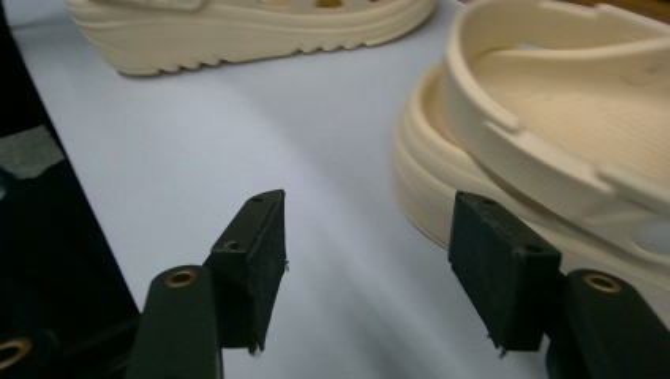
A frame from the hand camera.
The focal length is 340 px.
Of the spot at (x=332, y=54) and the spot at (x=288, y=191), the more distant from the viewpoint is the spot at (x=332, y=54).
The camera sees the spot at (x=87, y=108) at a depth of 10.0 in.
The camera sees the white table located at (x=316, y=142) at a depth of 8.0 in.
The image puts the spot at (x=321, y=149) at a depth of 7.9 in.
As the crow flies, the spot at (x=485, y=177) to the white table located at (x=316, y=142) is 4.3 in.
Given the spot at (x=45, y=82) and the spot at (x=523, y=250), the farther one from the lens is the spot at (x=45, y=82).
The spot at (x=485, y=177) lies at roughly 4.5 in from the camera.
